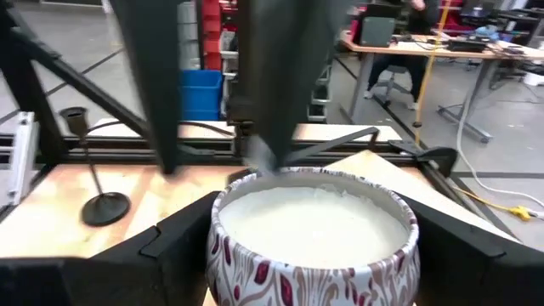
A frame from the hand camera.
Report fingertip-to-round candle tin at x=313, y=229 range. Answer in cm. Number only.
2.4

